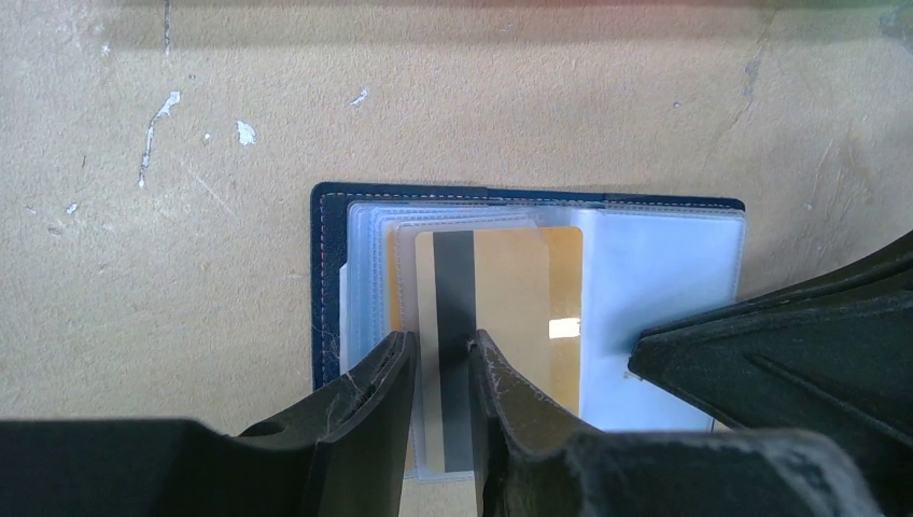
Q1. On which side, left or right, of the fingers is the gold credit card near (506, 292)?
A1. right

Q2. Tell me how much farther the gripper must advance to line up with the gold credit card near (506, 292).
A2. 0.6in

